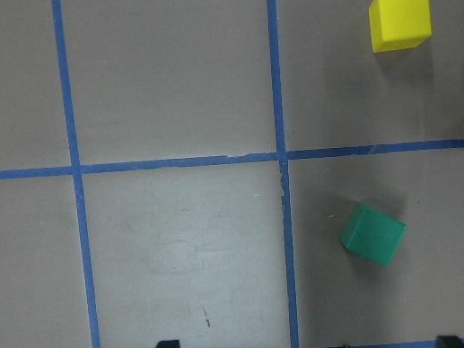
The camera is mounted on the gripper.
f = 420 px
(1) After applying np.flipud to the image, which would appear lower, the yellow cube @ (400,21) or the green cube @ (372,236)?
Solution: The yellow cube
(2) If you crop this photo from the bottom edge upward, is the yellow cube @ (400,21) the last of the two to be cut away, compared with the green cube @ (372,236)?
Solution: Yes
